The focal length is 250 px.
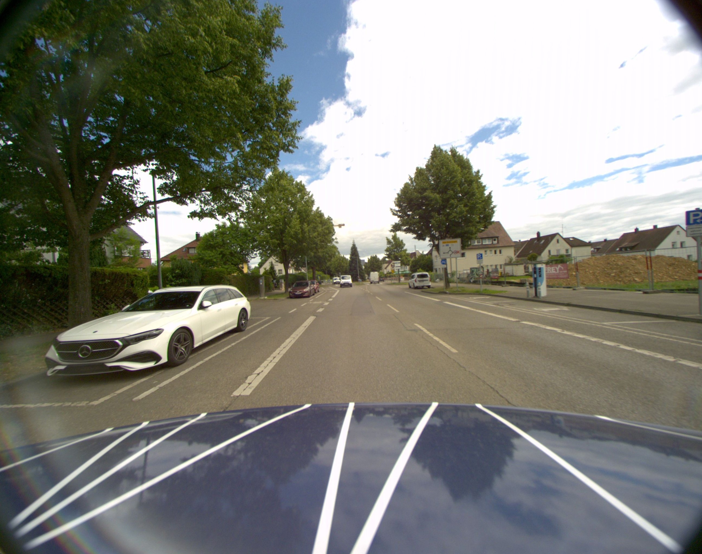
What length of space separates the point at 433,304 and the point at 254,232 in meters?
17.0

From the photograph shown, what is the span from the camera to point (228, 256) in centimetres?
2079

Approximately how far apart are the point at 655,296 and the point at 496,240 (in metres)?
46.3

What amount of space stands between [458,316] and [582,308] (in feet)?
16.9

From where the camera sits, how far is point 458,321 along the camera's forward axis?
8.40 m

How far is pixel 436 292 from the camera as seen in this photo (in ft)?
65.7

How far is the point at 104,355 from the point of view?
3.91 m

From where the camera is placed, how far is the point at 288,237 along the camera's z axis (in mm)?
22628

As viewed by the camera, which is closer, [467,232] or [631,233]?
[467,232]

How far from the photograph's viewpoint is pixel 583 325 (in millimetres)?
7007

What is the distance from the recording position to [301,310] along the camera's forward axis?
530 inches

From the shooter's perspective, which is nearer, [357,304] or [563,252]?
[357,304]

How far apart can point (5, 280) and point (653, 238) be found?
285 ft

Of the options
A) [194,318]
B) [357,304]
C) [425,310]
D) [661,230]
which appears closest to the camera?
[194,318]

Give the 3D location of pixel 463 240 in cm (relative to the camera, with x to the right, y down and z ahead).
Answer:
(990, -346, 2187)

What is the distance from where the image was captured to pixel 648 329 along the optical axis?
6.28 m

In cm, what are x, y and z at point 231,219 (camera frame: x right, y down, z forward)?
(-493, -245, 1006)

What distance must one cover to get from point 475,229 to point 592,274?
16638 mm

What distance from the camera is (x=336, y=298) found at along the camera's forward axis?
20.4 m

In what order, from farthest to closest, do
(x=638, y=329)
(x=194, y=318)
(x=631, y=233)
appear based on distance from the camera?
(x=631, y=233)
(x=638, y=329)
(x=194, y=318)

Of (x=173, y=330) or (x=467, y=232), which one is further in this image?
(x=467, y=232)

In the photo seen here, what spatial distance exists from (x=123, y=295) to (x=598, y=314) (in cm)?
1886

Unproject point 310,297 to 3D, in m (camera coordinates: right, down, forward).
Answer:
(-3.59, 1.50, 21.35)
